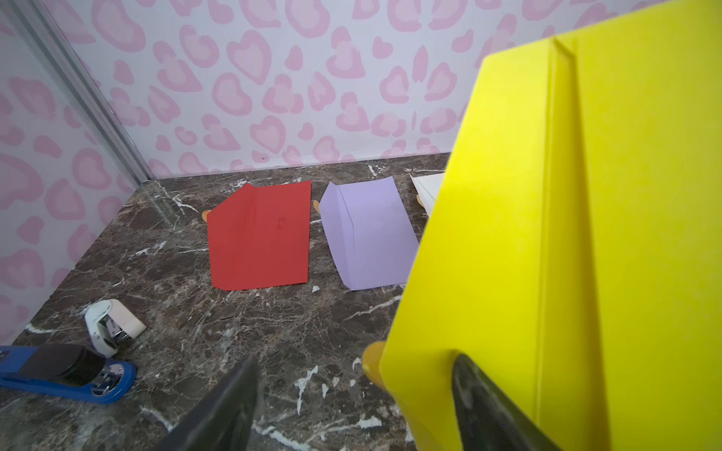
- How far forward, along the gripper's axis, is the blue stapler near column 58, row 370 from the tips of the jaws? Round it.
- approx. 0.08 m
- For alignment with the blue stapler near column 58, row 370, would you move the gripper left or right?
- left
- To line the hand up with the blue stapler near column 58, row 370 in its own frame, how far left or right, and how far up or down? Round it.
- left by 0.26 m, down by 0.12 m
